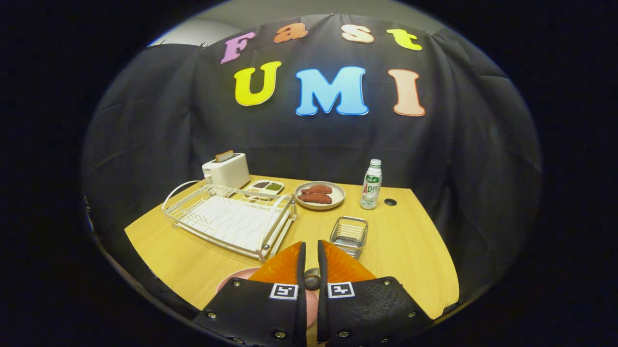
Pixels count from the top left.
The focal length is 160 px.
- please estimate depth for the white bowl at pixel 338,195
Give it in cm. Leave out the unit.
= 64.7
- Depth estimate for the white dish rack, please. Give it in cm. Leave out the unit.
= 44.5
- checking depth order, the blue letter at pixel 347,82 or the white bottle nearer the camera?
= white bottle
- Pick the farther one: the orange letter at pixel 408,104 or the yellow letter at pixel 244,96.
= yellow letter
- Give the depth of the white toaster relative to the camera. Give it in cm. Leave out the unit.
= 64.3
